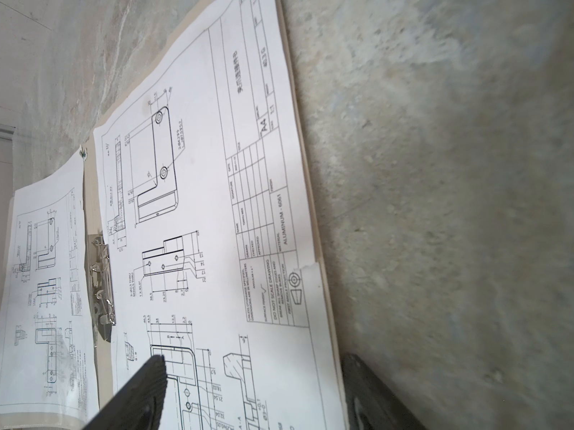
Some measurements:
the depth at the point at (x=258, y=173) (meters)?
0.123
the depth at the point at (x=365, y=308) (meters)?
0.097
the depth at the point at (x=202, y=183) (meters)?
0.146
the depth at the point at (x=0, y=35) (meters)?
0.375
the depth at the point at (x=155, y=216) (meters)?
0.171
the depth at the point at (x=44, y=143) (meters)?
0.372
